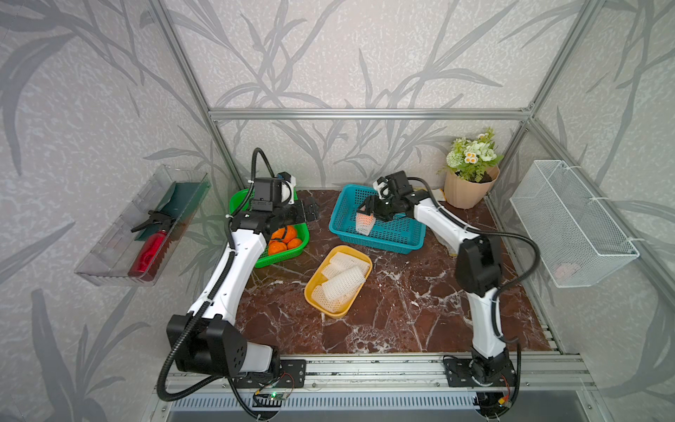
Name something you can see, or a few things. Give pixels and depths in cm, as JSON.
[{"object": "white green artificial flowers", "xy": [474, 159], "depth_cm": 88.4}, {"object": "aluminium base rail", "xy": [414, 387], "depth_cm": 73.7}, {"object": "dark green trowel", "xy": [187, 198], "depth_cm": 69.9}]
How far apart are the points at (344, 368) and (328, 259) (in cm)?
34.1
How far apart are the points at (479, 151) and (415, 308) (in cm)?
59.2
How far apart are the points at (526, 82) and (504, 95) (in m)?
0.069
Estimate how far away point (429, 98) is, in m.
0.941
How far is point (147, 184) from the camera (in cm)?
70.1
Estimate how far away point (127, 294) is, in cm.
65.2
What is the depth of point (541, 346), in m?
0.805
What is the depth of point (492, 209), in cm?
118.7
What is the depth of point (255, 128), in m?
1.021
